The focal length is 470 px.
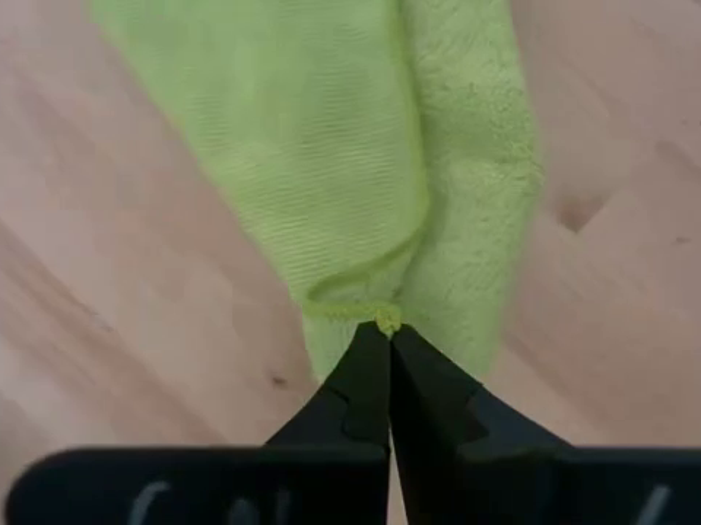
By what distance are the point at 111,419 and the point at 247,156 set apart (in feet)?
0.36

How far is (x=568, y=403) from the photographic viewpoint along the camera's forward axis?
0.17 m

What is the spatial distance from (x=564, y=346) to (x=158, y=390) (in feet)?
0.49

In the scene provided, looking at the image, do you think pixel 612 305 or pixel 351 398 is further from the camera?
pixel 612 305

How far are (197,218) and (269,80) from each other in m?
0.06

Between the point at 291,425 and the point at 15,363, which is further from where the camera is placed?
the point at 15,363

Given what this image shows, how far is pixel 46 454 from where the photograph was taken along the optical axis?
0.585 feet

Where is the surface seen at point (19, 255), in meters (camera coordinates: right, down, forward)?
(-0.129, -0.003, 0.184)

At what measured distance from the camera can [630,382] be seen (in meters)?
0.17

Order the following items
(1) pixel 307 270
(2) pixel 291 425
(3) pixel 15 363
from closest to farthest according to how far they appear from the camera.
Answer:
(2) pixel 291 425 → (1) pixel 307 270 → (3) pixel 15 363

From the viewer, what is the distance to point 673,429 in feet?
0.54

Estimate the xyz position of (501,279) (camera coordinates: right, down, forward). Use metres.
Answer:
(0.051, 0.006, 0.160)

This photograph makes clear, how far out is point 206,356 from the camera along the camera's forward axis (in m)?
0.18

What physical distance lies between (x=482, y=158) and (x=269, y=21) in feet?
0.29

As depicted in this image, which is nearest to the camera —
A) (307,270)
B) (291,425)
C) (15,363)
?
(291,425)

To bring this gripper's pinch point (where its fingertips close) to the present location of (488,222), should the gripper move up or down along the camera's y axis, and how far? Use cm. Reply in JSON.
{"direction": "up", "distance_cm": 3.2}

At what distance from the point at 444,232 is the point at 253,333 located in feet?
0.26

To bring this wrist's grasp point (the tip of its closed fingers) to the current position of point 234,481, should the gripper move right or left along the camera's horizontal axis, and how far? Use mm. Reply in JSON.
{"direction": "left", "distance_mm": 19}

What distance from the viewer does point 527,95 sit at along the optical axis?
17.6 centimetres

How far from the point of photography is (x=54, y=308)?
0.596 feet

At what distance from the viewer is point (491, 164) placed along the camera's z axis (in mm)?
163

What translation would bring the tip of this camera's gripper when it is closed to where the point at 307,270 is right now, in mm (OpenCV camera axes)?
(-25, -16, 51)

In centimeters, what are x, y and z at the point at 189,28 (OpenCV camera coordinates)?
(-5.9, -8.6, 17.3)

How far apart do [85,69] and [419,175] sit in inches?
5.53

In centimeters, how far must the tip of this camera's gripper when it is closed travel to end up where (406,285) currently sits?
5.4

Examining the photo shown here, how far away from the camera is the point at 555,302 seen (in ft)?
0.56

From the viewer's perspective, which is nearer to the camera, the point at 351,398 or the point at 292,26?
the point at 351,398
